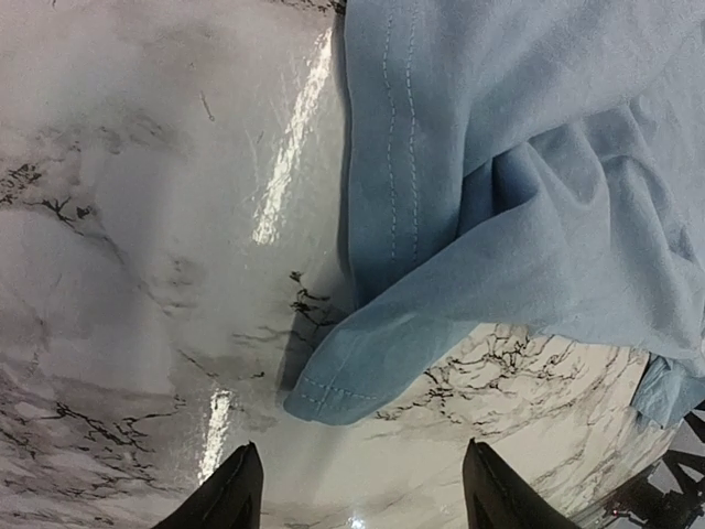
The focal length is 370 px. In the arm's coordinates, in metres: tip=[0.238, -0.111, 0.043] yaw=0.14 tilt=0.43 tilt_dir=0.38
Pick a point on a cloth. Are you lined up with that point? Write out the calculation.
Cloth: at (527, 153)
Spot straight below the gripper: (331, 414)
Gap right in the image ≈ 0.064 m
Gap up in the image ≈ 0.080 m
Image right, in the arm's axes = (cos(yaw), sin(yaw)) = (cos(0.14), sin(0.14)) = (0.990, 0.140)
Image up, in the arm's axes = (-sin(yaw), cos(yaw)) = (-0.140, 0.990)
Move = gap right × image right + gap up × image up = 0.064 × (0.990, 0.140) + 0.080 × (-0.140, 0.990) = (0.052, 0.088) m
Goal = tip + move = (0.238, -0.111) + (0.052, 0.088) = (0.290, -0.023) m
Distance to move = √(0.052² + 0.088²) = 0.102 m
Lined up (within 0.02 m)? 0.102 ≥ 0.02, so no
